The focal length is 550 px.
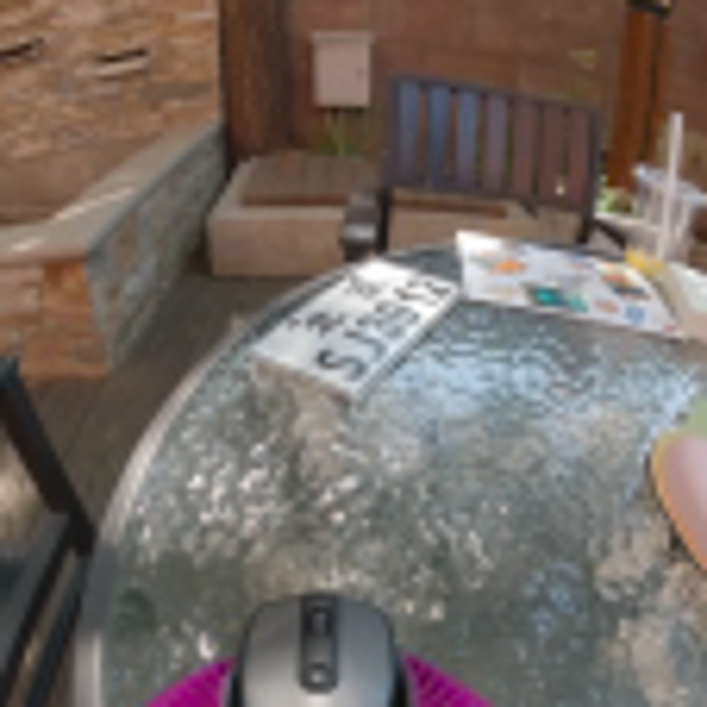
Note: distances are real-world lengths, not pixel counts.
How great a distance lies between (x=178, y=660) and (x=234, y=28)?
3.034 m

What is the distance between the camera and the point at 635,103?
1849mm

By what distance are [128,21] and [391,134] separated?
2.406 meters

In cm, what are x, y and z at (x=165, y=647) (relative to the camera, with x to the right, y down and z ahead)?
(-7.4, 11.3, 18.3)

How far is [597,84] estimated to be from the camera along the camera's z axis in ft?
9.555

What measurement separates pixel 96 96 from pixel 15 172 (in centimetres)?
74.4

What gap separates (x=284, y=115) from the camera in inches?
118.01

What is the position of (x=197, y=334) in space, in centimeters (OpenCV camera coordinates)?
(-51.4, -7.4, 177.2)

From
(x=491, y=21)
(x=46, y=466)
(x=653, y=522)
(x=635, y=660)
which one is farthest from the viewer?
(x=491, y=21)

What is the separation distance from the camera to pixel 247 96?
2711 mm

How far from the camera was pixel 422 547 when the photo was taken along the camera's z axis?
0.236 metres

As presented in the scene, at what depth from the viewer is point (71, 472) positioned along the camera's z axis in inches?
47.82

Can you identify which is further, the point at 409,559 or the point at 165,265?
the point at 165,265

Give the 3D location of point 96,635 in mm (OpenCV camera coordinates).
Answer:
(-104, 111, 183)

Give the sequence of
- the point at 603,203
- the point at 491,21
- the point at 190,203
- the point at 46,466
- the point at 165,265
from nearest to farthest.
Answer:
the point at 46,466
the point at 603,203
the point at 165,265
the point at 190,203
the point at 491,21

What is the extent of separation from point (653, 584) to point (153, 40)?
3269mm

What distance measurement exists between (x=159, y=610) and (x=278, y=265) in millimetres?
2014

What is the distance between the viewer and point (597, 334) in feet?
1.367

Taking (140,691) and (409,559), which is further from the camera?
(409,559)

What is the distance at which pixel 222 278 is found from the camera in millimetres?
2141

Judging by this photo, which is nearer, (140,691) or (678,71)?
(140,691)

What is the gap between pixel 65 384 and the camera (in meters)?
1.519

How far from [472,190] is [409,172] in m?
0.143
